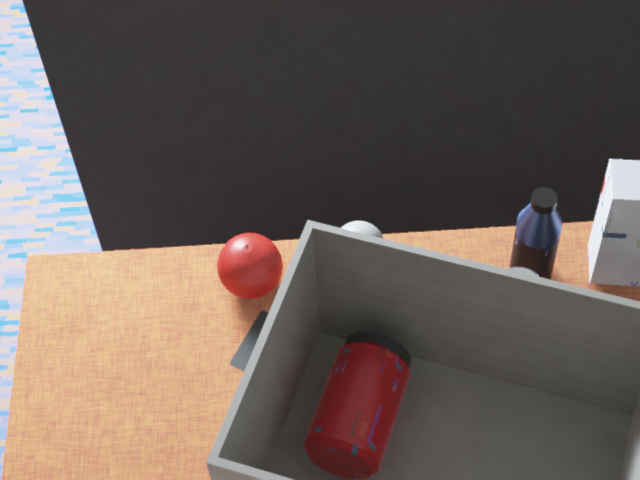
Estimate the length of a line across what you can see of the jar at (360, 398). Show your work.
Physical size ~ 16.5 cm
Edges: (335, 474), (382, 334)
Apparent size = sqrt((382 - 335)**2 + (474 - 334)**2) = 148 px
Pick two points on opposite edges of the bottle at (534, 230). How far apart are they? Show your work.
Physical size ~ 5.1 cm
Edges: (516, 227), (559, 235)
Apparent size = sqrt((559 - 516)**2 + (235 - 227)**2) = 44 px
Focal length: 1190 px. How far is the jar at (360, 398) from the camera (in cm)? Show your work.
Depth = focal length * physical size / apparent size = 1190 * 16.5 / 148 = 132.7 cm
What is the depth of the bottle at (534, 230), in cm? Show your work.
Depth = focal length * physical size / apparent size = 1190 * 5.1 / 44 = 137.9 cm
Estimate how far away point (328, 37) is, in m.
1.743
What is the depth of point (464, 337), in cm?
136.7
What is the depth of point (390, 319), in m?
1.388
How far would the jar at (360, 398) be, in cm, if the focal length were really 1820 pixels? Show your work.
Depth = focal length * physical size / apparent size = 1820 * 16.5 / 148 = 202.9 cm
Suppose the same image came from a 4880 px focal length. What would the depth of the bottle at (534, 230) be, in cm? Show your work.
Depth = focal length * physical size / apparent size = 4880 * 5.1 / 44 = 565.6 cm
